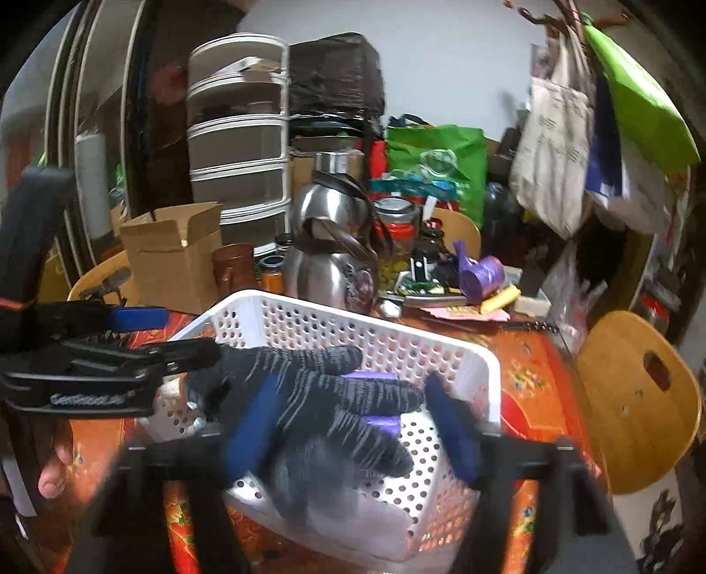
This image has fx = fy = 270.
> which is deeper point x=399, y=266 or the basket at x=441, y=349
Point x=399, y=266.
> How far do you reckon point x=482, y=278 is from point x=497, y=224?
58.9 cm.
> Tell me the distance between the camera and point x=418, y=244.
56.3 cm.
> please estimate depth for point x=509, y=365
38.2 cm.
> Not the pixel distance, the real one: how far is the basket at x=441, y=349 from point x=519, y=420?
18.4 cm.
